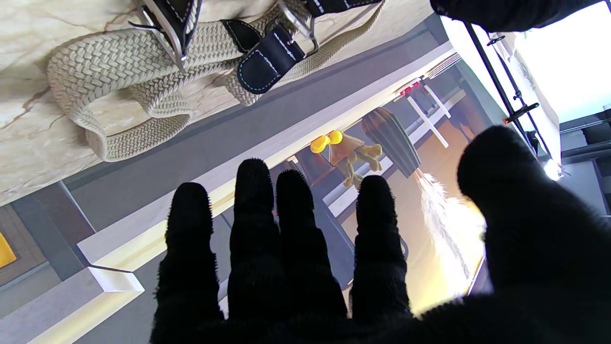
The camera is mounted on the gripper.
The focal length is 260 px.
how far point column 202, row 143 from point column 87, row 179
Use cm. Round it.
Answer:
Approximately 16 centimetres
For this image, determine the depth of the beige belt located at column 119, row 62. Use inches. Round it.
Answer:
Approximately 6 inches
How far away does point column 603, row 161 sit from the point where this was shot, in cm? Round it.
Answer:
Approximately 294 centimetres
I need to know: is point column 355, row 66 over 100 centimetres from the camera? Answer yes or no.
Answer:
No
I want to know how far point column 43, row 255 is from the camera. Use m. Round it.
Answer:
Approximately 0.31 metres
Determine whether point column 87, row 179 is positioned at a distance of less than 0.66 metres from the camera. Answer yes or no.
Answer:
Yes
